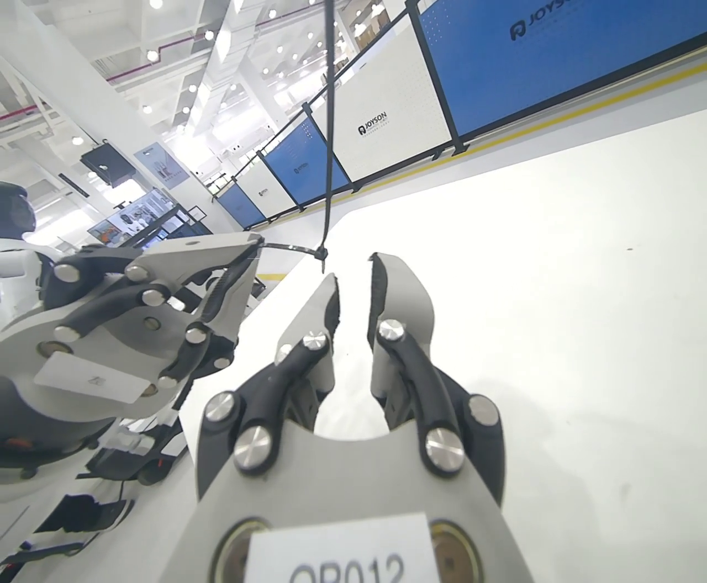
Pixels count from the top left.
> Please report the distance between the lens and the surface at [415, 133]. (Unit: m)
Around 2.306 meters.
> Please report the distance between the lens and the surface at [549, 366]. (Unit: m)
Around 0.177 meters.
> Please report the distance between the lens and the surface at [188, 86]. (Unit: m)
Around 4.817 meters.
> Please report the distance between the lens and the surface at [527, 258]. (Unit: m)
Around 0.255 meters.
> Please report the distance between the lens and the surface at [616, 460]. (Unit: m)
Around 0.130 meters.
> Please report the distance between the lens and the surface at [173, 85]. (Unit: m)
Around 4.650 meters.
